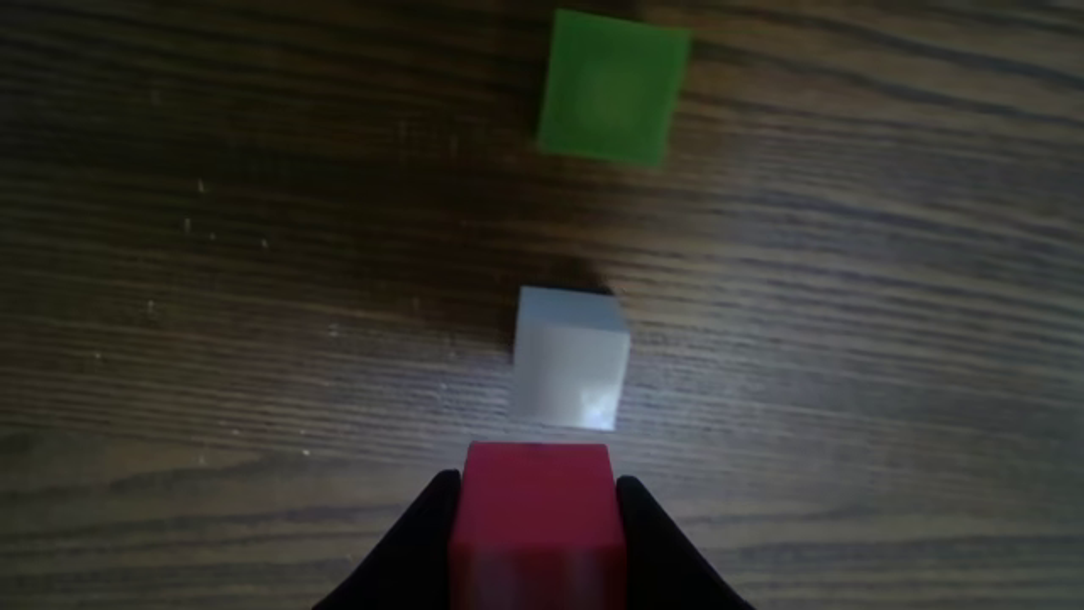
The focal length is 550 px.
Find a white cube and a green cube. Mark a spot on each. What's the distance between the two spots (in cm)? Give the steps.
White cube: at (571, 356), depth ≈ 12.4 cm
Green cube: at (612, 85), depth ≈ 10.5 cm
Difference across the image ≈ 5.4 cm
Depth difference = 12.4 − 10.5 = 1.9 cm
Straight-line distance = √(difference across the image² + depth difference²) = √(5.4² + 1.9²) = 5.7 cm
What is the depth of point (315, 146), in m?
0.136
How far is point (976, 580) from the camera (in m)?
0.179
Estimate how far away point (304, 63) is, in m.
0.130
